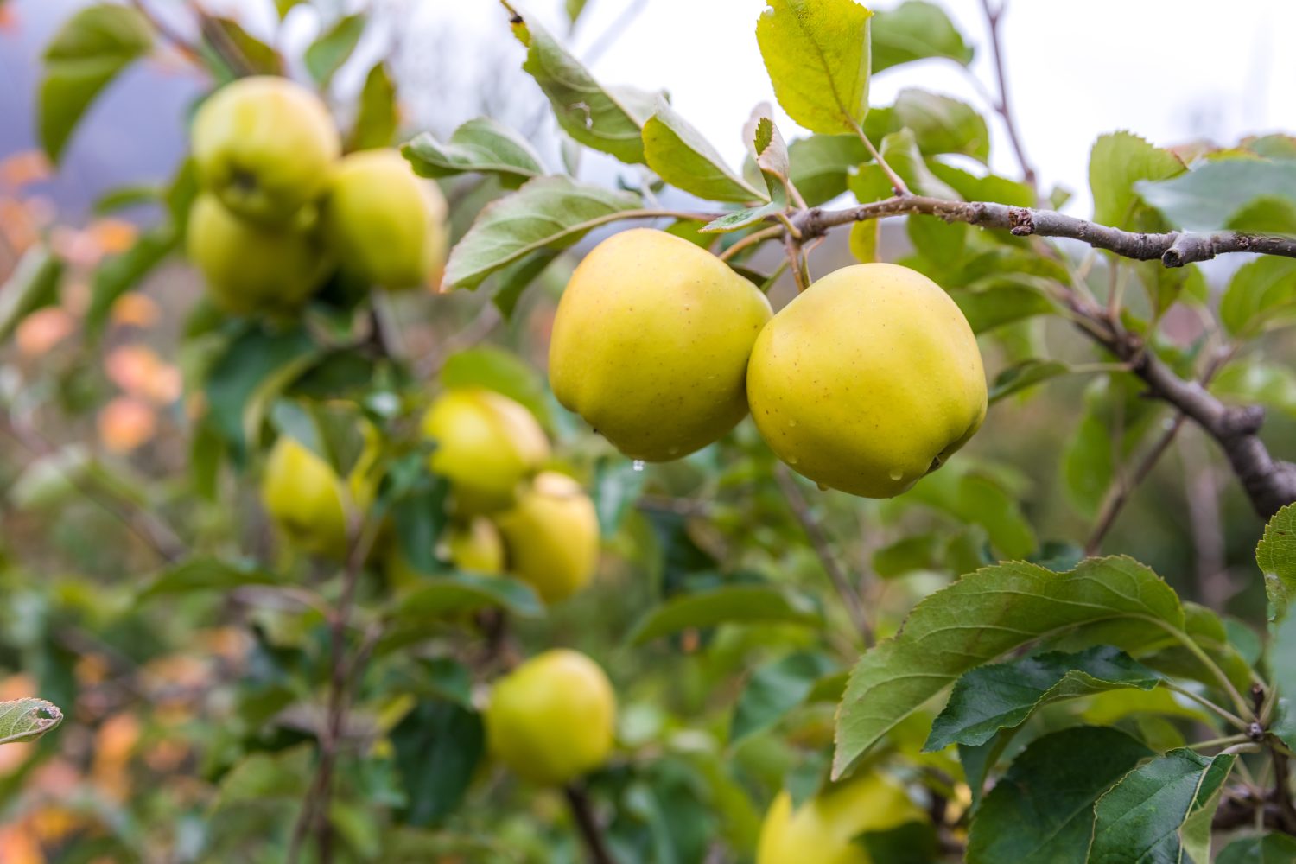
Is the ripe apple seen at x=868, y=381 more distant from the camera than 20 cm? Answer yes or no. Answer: yes
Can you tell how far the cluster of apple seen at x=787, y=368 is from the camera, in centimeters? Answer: about 38.1 cm
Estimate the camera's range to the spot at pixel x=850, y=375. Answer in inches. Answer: about 14.9 in
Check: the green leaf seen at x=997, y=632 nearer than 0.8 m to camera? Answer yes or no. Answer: yes
